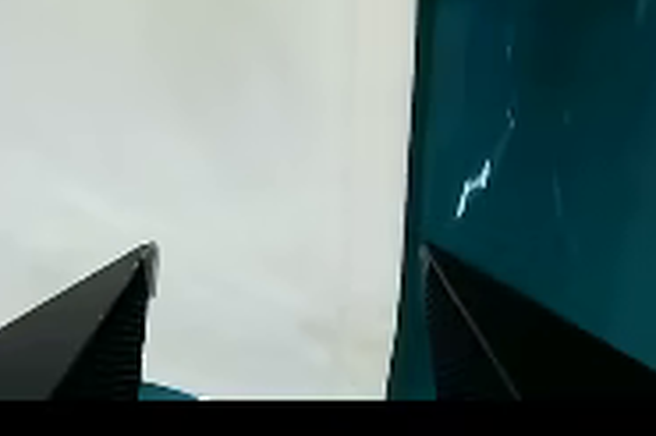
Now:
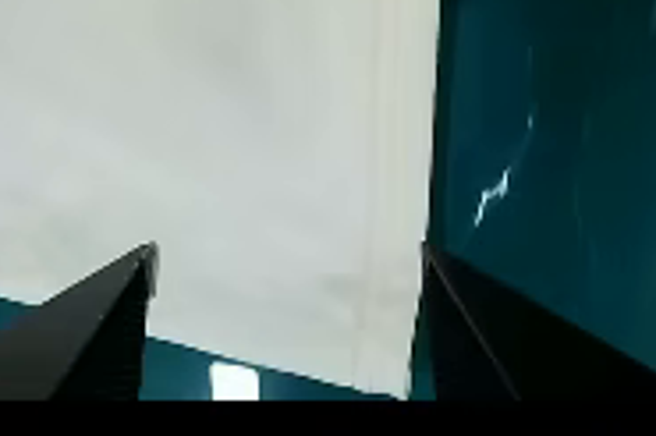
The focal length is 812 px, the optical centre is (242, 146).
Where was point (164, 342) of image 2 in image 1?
[151, 384]
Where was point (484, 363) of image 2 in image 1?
on the gripper
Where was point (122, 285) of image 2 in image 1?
on the gripper
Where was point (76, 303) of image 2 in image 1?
on the gripper
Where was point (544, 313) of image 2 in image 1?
on the gripper
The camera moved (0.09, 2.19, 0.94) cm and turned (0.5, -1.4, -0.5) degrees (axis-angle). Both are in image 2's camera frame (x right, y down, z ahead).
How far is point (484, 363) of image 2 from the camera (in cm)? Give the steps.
Match in image 1: it moves with the camera, so can't triangulate
Estimated depth ≈ 13.1 cm
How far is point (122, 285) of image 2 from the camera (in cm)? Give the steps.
Match in image 1: it moves with the camera, so can't triangulate
Estimated depth ≈ 14.6 cm
